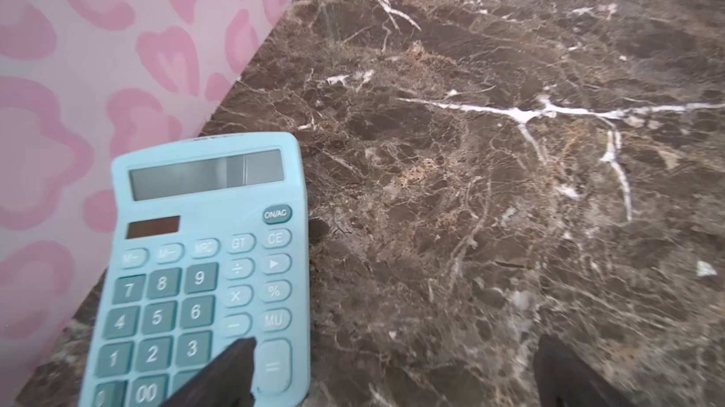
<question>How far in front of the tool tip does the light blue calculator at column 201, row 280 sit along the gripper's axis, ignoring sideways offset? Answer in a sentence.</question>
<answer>In the gripper's forward direction, the gap from the tips to the light blue calculator at column 201, row 280 measures 6.0 cm.</answer>
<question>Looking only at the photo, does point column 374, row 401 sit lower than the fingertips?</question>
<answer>Yes.</answer>
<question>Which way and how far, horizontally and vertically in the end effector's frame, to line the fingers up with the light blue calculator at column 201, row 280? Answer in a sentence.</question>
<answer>It's 10.6 cm left and 2.7 cm down in the gripper's frame.</answer>
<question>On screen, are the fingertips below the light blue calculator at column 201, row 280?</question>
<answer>Yes.</answer>
